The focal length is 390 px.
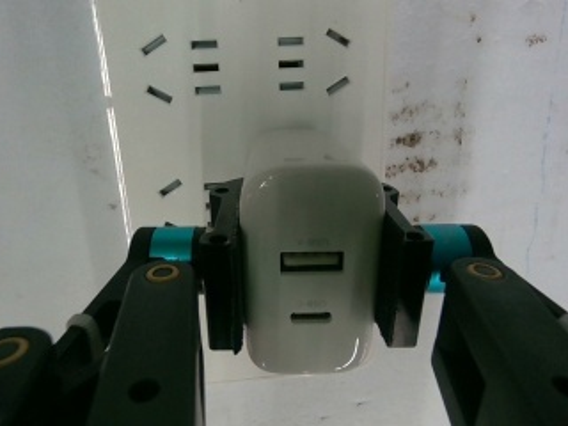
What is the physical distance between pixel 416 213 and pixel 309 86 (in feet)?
0.258

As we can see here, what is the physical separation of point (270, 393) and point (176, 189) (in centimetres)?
11.7

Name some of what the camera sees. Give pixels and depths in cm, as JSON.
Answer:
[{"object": "white charger", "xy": [309, 274], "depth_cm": 8.8}]

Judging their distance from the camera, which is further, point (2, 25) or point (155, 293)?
point (2, 25)

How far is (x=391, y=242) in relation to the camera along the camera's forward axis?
8.8 cm

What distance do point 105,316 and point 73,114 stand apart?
0.093 metres

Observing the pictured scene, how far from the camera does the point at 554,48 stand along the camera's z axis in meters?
0.153

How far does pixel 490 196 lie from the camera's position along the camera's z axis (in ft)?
0.552

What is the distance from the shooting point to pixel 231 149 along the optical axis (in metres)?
0.119

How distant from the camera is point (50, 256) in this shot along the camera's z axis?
0.488 feet

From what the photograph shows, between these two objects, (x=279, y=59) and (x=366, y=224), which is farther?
(x=279, y=59)

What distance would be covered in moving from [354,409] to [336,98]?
0.504 feet

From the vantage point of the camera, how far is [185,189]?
120 millimetres

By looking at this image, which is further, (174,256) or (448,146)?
(448,146)

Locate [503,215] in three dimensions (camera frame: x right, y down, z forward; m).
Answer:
(0.095, 0.001, 0.172)

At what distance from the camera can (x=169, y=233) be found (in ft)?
0.294

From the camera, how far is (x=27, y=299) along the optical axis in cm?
15.3

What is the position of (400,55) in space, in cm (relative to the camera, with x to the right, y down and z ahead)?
(4.3, -5.8, 14.5)
